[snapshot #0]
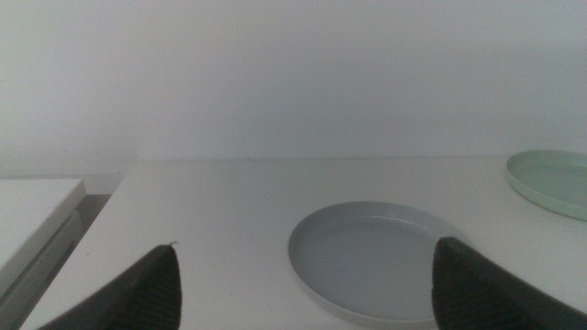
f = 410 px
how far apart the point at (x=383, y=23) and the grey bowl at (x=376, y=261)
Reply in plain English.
roughly 32.7 centimetres

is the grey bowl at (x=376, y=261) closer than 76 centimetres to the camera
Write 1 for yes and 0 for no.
1

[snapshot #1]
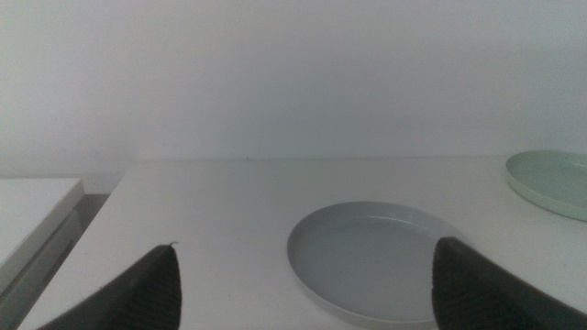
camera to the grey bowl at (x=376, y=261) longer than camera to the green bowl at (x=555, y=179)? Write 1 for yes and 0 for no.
0

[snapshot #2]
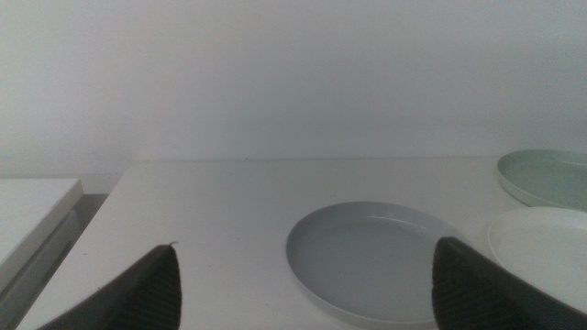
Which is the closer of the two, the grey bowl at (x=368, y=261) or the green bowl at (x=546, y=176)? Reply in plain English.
The grey bowl is closest.

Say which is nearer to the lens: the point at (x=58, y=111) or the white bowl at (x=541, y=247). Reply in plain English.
Going with the white bowl at (x=541, y=247).

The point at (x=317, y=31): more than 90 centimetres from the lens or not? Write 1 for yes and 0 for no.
0

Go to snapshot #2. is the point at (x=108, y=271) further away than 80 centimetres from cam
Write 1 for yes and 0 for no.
0

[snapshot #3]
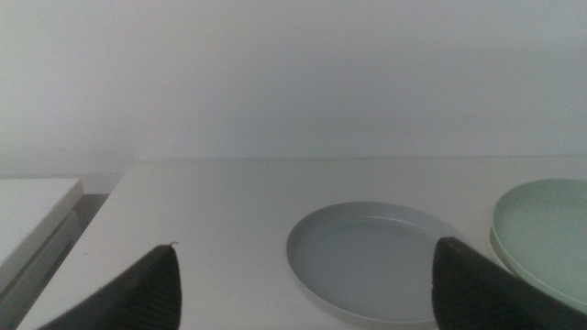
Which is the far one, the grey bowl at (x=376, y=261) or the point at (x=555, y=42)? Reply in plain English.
the point at (x=555, y=42)

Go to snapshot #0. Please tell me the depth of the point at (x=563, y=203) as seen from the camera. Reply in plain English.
Its depth is about 47.5 centimetres.

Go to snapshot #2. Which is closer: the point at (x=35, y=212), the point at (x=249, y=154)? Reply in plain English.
The point at (x=35, y=212), I think.

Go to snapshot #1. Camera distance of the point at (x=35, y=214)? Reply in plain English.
Approximately 48.0 centimetres.

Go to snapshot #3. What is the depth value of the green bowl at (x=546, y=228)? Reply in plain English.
About 46.2 centimetres.

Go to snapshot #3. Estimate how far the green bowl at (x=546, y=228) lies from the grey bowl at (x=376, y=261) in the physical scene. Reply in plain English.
About 20.7 centimetres, straight-line.

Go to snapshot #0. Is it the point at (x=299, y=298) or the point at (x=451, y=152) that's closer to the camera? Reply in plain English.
The point at (x=299, y=298) is closest.

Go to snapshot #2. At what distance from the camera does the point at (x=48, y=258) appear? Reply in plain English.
48.3 centimetres.

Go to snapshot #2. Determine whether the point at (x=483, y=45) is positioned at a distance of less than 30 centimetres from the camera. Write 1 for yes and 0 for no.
0

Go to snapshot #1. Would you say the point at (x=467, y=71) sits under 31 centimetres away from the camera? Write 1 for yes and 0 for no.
0

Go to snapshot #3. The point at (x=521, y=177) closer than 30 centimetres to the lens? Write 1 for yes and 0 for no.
0

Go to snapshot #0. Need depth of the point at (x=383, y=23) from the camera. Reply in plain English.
The point at (x=383, y=23) sits about 56.0 centimetres away.

